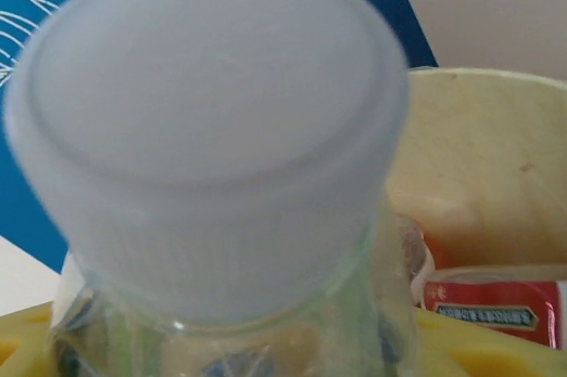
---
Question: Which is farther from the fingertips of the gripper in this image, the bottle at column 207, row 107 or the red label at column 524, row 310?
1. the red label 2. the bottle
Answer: 1. the red label

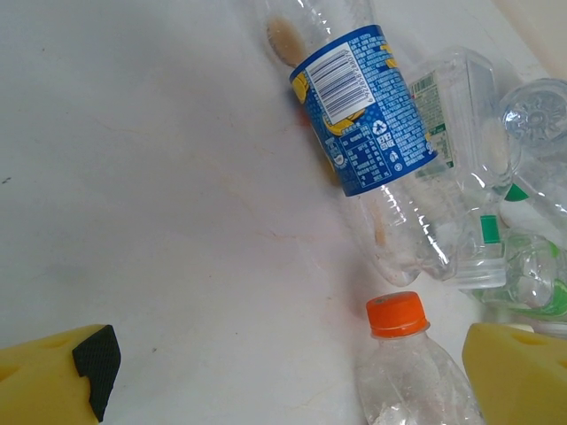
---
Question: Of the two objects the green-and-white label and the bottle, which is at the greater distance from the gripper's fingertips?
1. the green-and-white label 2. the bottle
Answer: 1. the green-and-white label

